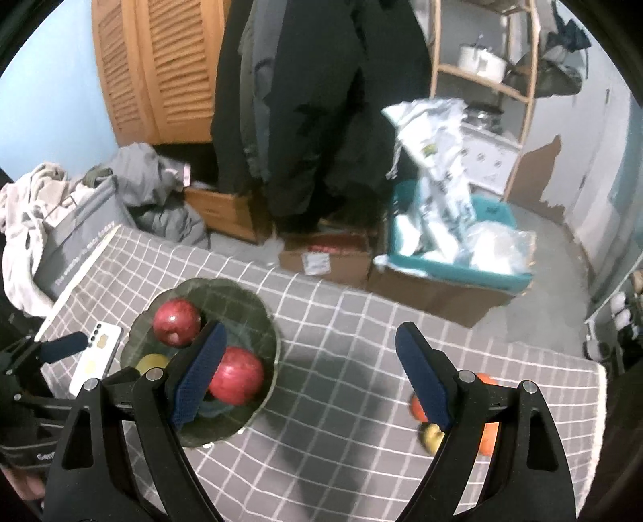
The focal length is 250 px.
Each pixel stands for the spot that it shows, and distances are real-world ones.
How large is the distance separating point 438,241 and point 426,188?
0.115m

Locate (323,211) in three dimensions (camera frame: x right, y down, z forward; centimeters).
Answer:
(4.5, -17.3, 87.3)

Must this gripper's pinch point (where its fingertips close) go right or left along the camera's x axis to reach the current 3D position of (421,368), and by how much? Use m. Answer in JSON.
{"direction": "right", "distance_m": 0.040}

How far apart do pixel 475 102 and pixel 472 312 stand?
2.207 feet

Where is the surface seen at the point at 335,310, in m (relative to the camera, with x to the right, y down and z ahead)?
(0.034, 0.069, 0.336)

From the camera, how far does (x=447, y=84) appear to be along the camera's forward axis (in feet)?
2.011

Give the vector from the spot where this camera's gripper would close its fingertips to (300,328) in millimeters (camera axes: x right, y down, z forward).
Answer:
(-16, 57, 201)

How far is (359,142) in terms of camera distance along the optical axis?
51.2 cm

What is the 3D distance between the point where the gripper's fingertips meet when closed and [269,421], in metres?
0.190

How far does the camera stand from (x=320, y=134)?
46.0 centimetres

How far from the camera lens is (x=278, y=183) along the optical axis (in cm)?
52.1

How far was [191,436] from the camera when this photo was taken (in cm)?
20.2

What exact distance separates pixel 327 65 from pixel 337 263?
52.0 cm

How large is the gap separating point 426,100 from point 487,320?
0.745 meters

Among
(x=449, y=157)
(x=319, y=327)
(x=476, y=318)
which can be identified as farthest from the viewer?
(x=476, y=318)

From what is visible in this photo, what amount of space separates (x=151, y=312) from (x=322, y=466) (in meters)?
0.318

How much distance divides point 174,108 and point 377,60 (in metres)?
0.630

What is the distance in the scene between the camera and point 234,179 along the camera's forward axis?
60.3cm

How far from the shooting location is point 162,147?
80.0 centimetres

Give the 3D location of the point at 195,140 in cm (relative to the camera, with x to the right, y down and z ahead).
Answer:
(-37.2, -38.5, 67.3)

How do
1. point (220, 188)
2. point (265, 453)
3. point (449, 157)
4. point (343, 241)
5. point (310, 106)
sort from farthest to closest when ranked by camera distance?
1. point (343, 241)
2. point (220, 188)
3. point (449, 157)
4. point (310, 106)
5. point (265, 453)

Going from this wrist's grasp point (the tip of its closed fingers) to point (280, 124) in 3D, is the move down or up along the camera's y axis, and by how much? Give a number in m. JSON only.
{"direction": "up", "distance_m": 0.298}

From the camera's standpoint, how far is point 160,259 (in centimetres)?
42.1

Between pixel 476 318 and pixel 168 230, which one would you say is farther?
pixel 168 230

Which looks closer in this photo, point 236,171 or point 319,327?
point 319,327

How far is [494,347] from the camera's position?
274 mm

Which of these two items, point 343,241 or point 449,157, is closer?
point 449,157
